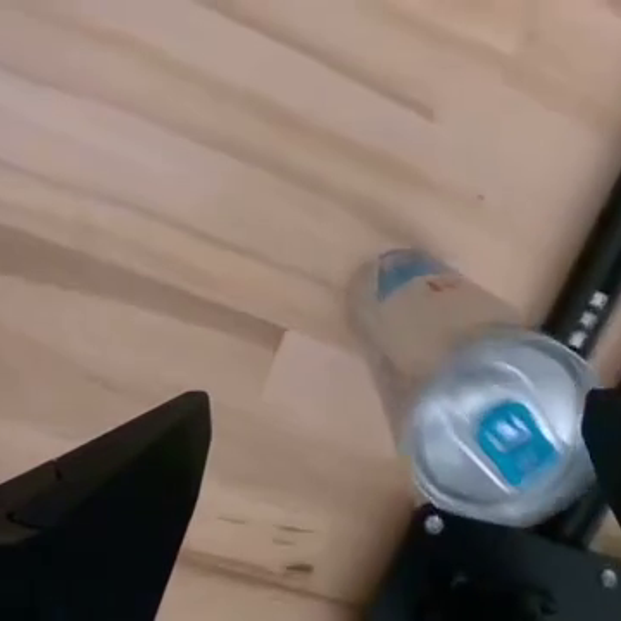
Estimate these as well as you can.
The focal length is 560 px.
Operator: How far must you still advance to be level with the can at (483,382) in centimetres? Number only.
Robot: 2.6
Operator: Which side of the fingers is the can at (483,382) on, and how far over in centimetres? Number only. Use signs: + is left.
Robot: -2.2
